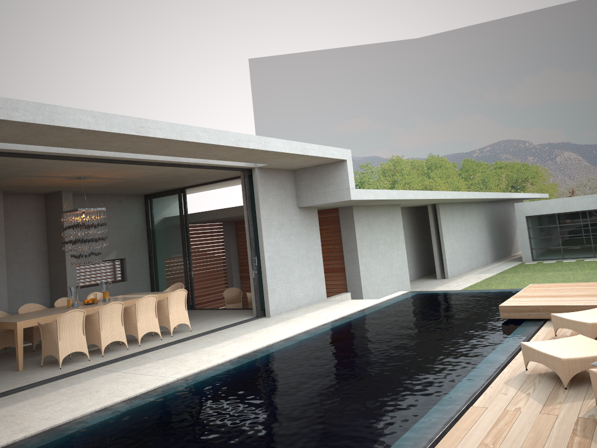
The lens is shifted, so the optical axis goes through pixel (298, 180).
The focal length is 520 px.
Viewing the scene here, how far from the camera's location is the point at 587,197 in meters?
22.7

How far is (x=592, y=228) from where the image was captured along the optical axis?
2274 cm

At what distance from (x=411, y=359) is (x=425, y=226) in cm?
1696

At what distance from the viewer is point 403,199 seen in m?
14.4

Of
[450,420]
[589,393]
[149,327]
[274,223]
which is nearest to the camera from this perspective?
[450,420]

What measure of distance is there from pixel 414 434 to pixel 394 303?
23.7ft

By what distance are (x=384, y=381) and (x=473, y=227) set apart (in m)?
19.3

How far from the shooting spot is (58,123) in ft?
20.0

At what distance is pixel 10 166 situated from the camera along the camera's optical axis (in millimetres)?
8333

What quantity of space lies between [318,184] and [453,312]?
429 centimetres

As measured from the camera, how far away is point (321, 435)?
14.4 feet

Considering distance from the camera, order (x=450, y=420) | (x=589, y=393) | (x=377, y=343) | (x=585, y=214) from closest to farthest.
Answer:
1. (x=450, y=420)
2. (x=589, y=393)
3. (x=377, y=343)
4. (x=585, y=214)

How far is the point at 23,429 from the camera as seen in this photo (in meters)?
5.36

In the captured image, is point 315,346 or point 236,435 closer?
point 236,435

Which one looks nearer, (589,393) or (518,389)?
(589,393)

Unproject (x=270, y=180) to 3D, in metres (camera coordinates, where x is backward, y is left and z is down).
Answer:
(-11.75, 0.64, 0.00)

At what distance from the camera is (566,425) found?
406 cm

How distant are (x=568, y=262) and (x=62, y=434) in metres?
22.1

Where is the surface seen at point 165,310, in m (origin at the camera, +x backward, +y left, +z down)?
(-9.90, 2.55, 2.48)

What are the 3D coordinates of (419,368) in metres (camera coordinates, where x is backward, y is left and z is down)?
(-6.07, -1.43, 2.22)

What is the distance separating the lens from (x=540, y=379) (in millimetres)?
5222

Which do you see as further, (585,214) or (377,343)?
(585,214)

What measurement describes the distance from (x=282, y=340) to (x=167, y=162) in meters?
3.81
